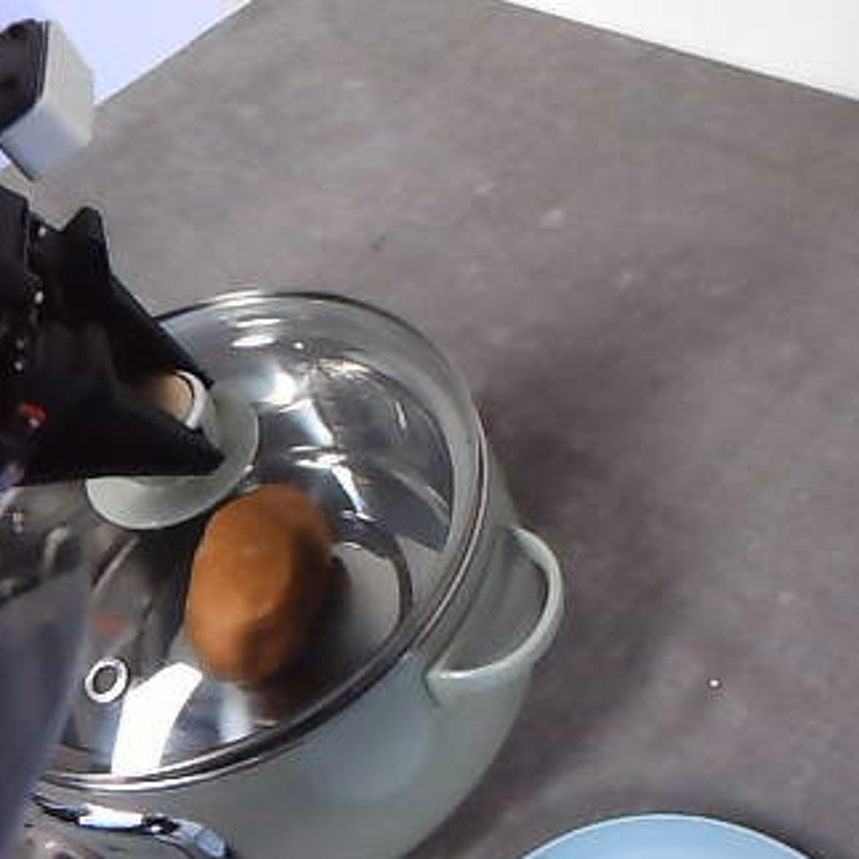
- the orange-brown potato distance to camera: 0.509 m
- tool-frame move to the steamer: 0.043 m left; 0.240 m down; 0.252 m forward
- sideways and up-down TCP shift to the orange-brown potato: 0.104 m left; 0.211 m down
